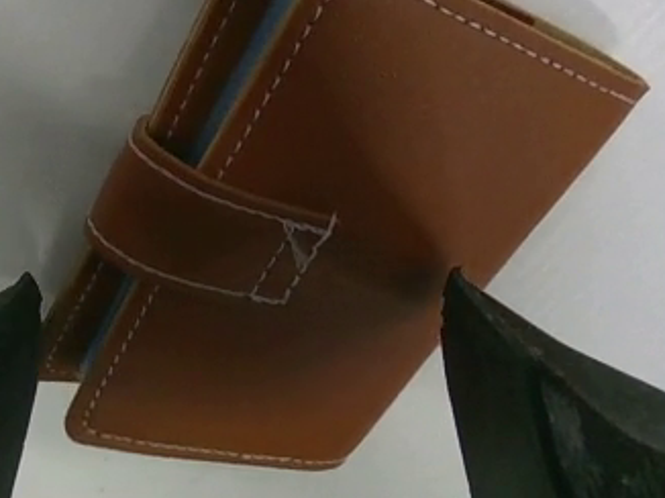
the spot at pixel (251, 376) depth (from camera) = 15.3 centimeters
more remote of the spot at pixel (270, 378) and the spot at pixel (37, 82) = the spot at pixel (270, 378)
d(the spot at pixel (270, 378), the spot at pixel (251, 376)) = 0.4 centimeters
